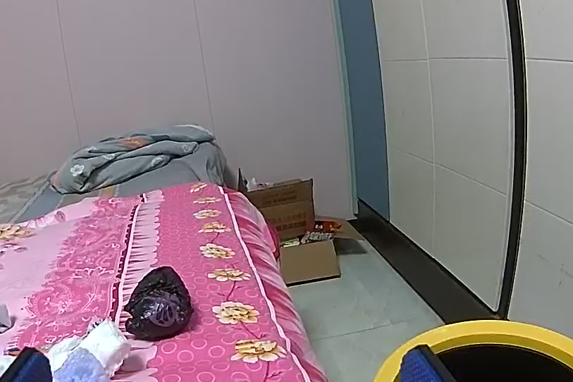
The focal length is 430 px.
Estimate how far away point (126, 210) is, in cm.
88.5
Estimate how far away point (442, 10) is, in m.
0.951
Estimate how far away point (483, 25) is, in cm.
80.7
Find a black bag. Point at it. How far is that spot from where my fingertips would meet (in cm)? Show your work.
Where the fingertips would meet: pixel (232, 344), depth ≈ 12.9 cm
Black bag: pixel (159, 304), depth ≈ 42.7 cm
Forward = object depth - fingertip depth = 42.7 - 12.9 = 29.8 cm
Right of the fingertips ≈ -7.0 cm
Down from the fingertips ≈ 4.3 cm
Distance = √(forward² + right² + down²) = √(29.8² + (-7.0)² + 4.3²) = 30.9 cm
